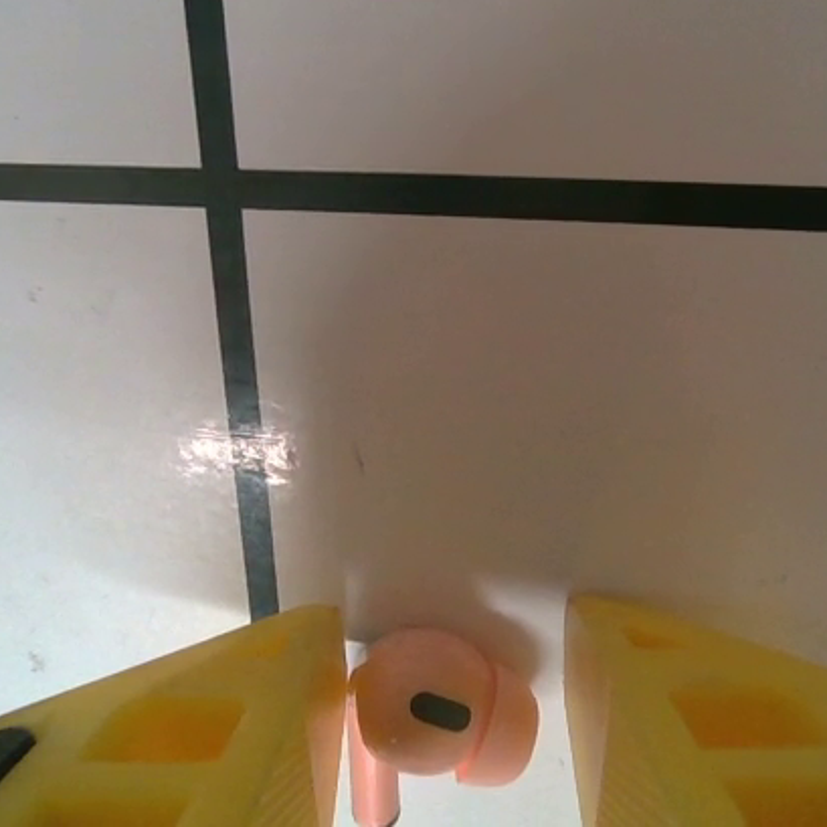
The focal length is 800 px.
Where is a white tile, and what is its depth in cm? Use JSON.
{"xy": [801, 441], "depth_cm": 7.9}
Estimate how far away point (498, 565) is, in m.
0.091
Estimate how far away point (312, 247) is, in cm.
8.1
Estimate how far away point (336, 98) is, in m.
0.075
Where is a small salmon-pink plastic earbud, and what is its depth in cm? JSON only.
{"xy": [431, 706], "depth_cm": 8.9}
